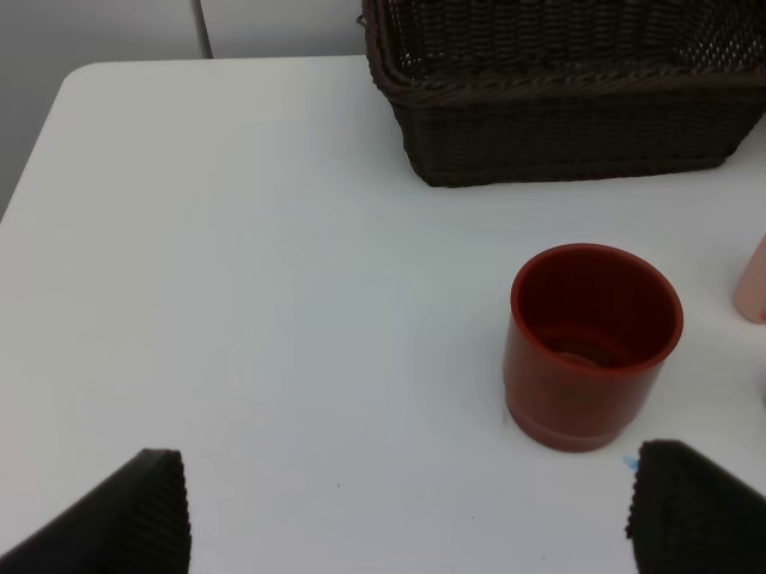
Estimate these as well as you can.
Which vertical rule-of-thirds line is the red cup farther from: right or left?
left
One statement says the red cup is right of the image centre; another says it is left. Which should be rejected, the first or the second?
the second
